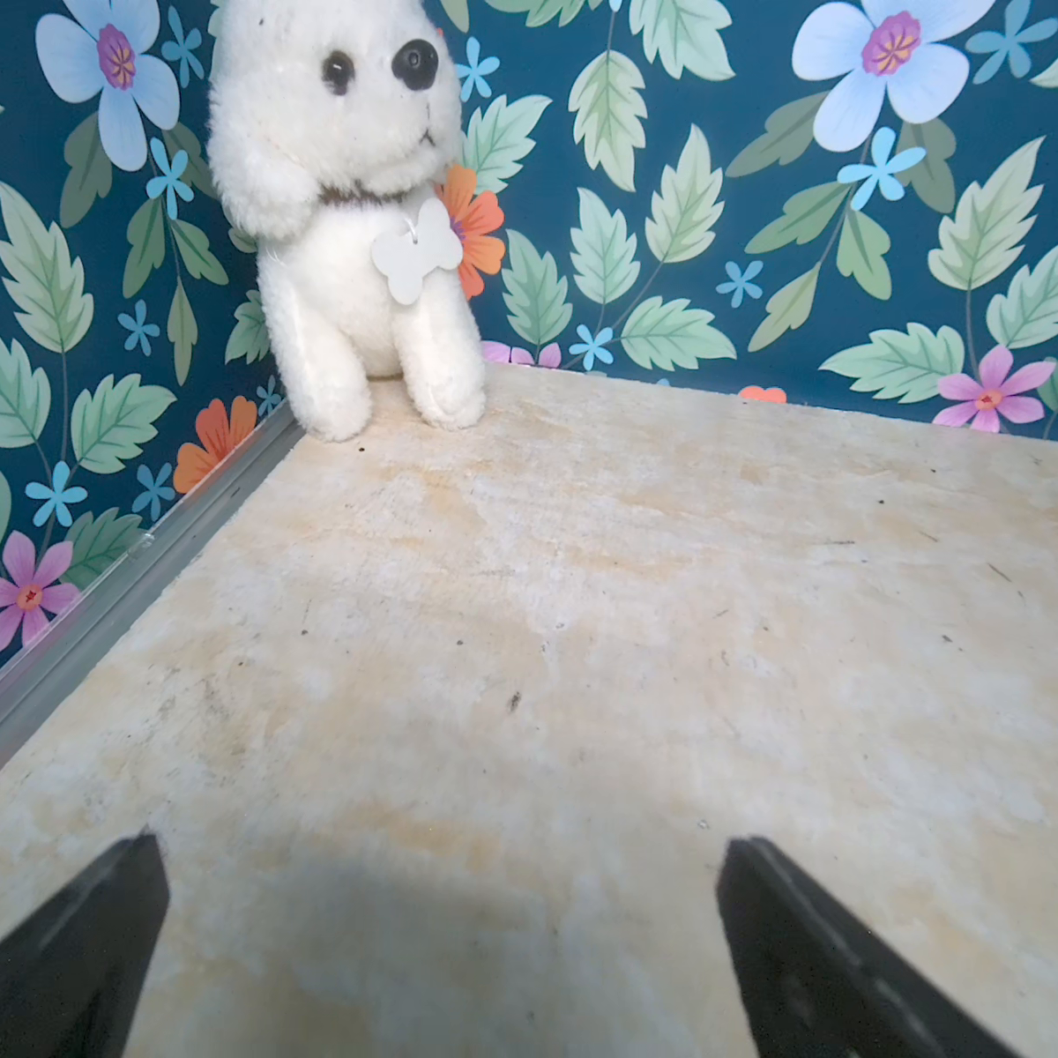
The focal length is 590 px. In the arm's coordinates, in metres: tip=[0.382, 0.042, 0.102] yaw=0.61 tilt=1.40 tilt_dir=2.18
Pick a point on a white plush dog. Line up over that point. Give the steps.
White plush dog: pixel (356, 209)
Spot straight below the gripper: (447, 1055)
Error right in the picture ~ -0.052 m
Error up in the picture ~ 0.312 m
Picture right, in the arm's axes = (cos(yaw), sin(yaw)) = (cos(0.61), sin(0.61)) = (0.820, 0.573)
Picture up, in the arm's axes = (-sin(yaw), cos(yaw)) = (-0.573, 0.820)
Move = error right * picture right + error up * picture up = -0.052 * (0.820, 0.573) + 0.312 * (-0.573, 0.820) = (-0.221, 0.226) m
Goal = tip + move = (0.382, 0.042) + (-0.221, 0.226) = (0.161, 0.268) m
Distance to move = sqrt((-0.221)**2 + 0.226**2) = 0.316 m
Lined up already (within 0.02 m)? 0.316 >= 0.02, so no
